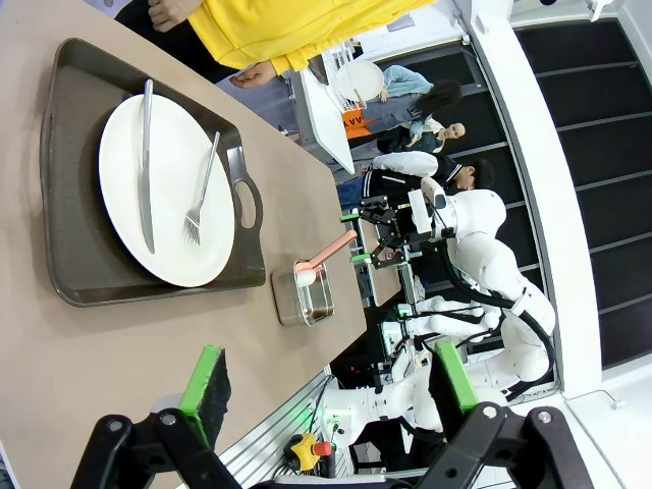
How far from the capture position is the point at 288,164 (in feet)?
2.985

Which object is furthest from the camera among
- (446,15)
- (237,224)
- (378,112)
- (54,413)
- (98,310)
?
(446,15)

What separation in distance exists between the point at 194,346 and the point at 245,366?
0.383 feet

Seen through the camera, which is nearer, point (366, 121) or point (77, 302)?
point (77, 302)

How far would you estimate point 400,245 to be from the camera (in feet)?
2.305

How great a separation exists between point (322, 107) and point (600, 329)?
15.173 feet

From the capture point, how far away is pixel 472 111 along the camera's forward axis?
175.33 inches

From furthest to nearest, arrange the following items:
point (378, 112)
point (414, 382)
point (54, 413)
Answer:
point (378, 112) > point (414, 382) > point (54, 413)

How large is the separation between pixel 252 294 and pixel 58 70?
443 millimetres

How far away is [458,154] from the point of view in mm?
4565

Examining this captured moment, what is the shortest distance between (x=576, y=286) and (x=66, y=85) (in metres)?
4.948

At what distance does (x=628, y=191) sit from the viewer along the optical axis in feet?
11.842

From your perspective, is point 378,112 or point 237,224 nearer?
point 237,224

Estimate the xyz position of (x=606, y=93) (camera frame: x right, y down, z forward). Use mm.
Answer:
(3743, -2084, 3566)

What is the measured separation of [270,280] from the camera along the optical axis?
0.681 meters

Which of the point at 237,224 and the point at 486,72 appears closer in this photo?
the point at 237,224

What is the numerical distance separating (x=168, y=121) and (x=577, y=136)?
4.972 m

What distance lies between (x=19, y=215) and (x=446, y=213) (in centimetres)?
66.8

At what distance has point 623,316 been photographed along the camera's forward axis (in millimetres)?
3705

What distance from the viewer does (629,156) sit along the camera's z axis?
355.4 centimetres

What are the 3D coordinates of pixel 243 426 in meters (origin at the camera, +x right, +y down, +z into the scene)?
(-0.117, 0.254, 0.484)

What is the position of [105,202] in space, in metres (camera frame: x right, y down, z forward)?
(-0.216, -0.047, 0.318)

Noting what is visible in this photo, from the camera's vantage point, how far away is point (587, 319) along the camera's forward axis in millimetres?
3780
